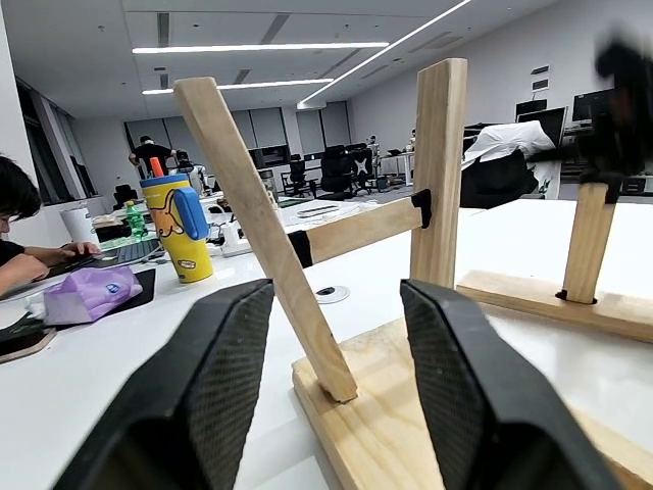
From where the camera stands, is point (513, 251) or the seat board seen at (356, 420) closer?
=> the seat board seen at (356, 420)
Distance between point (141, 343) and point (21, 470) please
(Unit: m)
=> 0.185 m
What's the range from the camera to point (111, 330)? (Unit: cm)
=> 47.0 cm
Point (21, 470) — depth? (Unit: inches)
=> 9.4 in
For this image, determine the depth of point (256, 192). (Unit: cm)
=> 17.2 cm
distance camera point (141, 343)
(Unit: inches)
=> 16.3 in
